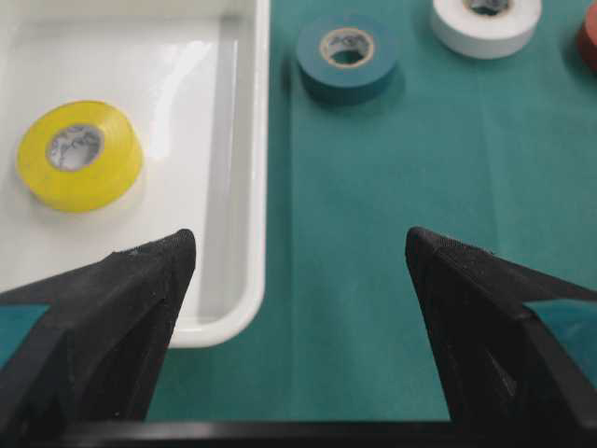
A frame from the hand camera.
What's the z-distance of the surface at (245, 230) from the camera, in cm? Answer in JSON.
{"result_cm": 32.4}

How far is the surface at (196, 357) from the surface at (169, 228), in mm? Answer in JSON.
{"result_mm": 84}

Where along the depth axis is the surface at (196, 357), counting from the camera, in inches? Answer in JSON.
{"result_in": 12.9}

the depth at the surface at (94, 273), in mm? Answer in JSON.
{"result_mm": 122}

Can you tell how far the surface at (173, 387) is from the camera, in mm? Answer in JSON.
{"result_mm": 321}

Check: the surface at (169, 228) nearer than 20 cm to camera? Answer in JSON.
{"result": false}

